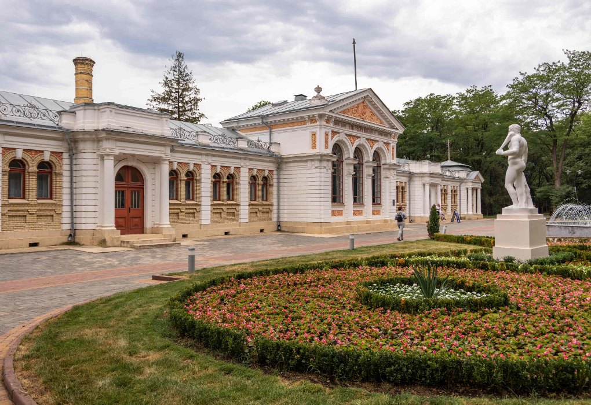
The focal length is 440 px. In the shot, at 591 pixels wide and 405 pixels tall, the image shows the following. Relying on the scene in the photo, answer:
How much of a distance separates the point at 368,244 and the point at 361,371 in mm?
16230

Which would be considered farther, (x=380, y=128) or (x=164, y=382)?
(x=380, y=128)

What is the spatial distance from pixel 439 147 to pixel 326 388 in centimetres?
5858

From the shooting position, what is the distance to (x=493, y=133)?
50062 millimetres

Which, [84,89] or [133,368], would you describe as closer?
[133,368]

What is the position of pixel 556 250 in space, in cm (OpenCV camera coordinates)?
(832, 152, 1418)

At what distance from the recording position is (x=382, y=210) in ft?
110

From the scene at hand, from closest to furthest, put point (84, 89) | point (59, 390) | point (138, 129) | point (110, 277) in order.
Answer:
point (59, 390) < point (110, 277) < point (138, 129) < point (84, 89)

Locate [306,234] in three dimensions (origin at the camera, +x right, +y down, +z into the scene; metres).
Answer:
(0.71, 1.97, 27.81)

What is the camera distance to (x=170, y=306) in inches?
303

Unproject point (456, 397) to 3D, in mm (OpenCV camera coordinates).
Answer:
(1611, 1952, 4441)

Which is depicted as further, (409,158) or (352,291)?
(409,158)

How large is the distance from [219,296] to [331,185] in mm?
20490

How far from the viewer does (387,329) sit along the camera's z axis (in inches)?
251

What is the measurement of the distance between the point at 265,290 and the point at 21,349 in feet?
14.6

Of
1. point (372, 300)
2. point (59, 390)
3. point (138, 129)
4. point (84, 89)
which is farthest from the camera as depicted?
point (84, 89)

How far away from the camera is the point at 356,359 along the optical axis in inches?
193

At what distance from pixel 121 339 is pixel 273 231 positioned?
75.6 ft

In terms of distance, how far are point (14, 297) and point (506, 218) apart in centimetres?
1260

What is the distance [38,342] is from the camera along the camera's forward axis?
6.16 m

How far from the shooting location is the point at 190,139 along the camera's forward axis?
2503cm

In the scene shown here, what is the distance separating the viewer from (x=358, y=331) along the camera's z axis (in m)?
6.28

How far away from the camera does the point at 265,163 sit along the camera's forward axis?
94.1 feet
